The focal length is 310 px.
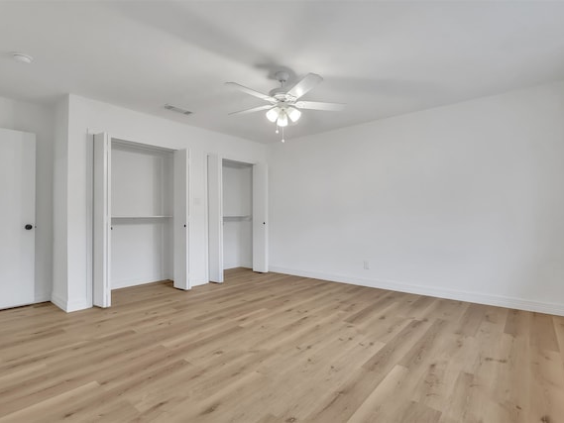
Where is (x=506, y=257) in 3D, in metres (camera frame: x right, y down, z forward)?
(2.61, 0.53, 3.61)

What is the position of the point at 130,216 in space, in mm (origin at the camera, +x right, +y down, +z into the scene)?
(-2176, 73, 4488)

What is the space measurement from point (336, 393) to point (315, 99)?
124 inches

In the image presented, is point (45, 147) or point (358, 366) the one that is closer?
point (358, 366)

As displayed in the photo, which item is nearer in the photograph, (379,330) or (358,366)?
(358,366)

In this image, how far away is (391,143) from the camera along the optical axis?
4519 millimetres

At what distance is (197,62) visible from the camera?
290 cm

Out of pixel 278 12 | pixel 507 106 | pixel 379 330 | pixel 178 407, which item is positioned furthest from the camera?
pixel 507 106

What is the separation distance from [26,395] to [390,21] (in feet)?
11.4

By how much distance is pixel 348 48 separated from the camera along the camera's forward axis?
2640 mm

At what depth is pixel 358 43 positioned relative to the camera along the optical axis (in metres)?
2.57

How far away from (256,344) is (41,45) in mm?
3073

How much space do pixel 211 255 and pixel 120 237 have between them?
1375 mm

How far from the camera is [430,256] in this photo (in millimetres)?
4161

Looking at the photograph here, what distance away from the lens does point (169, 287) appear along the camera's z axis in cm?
468

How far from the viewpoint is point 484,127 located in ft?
12.3

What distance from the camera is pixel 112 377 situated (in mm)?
2107

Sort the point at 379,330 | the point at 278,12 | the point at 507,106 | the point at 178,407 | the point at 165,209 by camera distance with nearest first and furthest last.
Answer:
the point at 178,407 < the point at 278,12 < the point at 379,330 < the point at 507,106 < the point at 165,209

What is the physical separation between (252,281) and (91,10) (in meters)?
3.96

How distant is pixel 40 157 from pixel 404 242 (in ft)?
16.2

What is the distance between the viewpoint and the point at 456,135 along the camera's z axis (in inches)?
156

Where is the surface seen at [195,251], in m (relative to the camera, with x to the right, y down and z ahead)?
(-1.35, 0.63, 4.91)

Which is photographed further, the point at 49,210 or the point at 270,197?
the point at 270,197
